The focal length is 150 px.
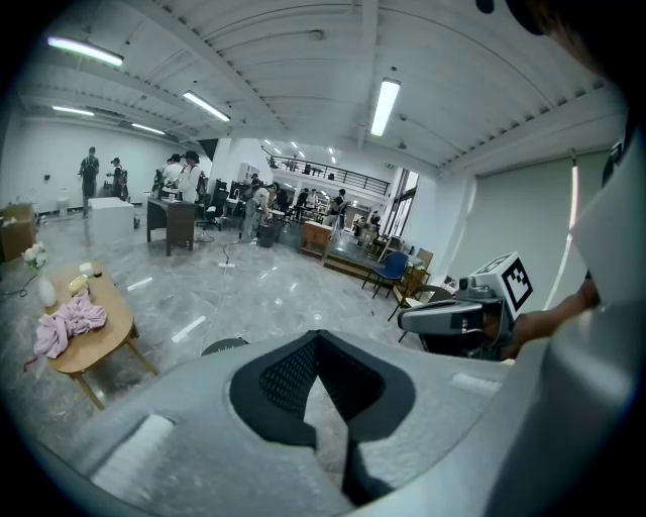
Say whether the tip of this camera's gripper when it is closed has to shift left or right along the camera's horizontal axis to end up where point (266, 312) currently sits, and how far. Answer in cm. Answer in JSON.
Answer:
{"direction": "left", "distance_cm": 53.7}

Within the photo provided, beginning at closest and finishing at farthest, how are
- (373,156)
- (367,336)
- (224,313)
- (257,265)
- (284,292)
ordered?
(224,313) < (367,336) < (284,292) < (257,265) < (373,156)

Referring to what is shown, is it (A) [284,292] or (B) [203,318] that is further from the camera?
(A) [284,292]

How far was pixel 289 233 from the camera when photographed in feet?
13.142

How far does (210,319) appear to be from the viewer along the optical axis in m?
1.084

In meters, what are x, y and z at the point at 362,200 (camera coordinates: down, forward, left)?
(-1.748, 4.492, -1.326)

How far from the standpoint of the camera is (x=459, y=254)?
6.460 feet

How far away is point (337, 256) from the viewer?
3.375 metres

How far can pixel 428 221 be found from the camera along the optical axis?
2885 millimetres

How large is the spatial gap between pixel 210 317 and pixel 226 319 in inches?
5.72

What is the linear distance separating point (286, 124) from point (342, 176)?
85.71 inches

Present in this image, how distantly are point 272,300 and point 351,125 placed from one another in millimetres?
3288

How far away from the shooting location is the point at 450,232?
82.02 inches

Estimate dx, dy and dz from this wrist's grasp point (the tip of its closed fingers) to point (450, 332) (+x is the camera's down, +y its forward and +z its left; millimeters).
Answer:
(35, 23, -142)

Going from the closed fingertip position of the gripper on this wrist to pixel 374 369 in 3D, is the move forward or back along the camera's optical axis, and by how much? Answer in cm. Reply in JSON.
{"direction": "back", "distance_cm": 5.8}

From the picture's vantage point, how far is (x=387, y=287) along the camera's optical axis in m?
2.826

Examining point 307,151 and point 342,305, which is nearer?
point 342,305

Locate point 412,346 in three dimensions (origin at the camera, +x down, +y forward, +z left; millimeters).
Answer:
(1012, 1406, -1028)

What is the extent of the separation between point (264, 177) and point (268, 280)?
4.204 m

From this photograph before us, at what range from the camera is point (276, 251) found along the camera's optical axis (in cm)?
312.5

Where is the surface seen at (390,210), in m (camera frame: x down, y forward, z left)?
(-1.422, 4.360, -2.156)

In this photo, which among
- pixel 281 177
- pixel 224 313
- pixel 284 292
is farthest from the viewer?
pixel 281 177

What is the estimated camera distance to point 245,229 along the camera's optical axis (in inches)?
123.22

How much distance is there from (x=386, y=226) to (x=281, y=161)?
3958 millimetres

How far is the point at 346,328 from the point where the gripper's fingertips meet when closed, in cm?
161.3

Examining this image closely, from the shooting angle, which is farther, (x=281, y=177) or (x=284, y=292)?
(x=281, y=177)

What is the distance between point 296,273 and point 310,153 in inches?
150.03
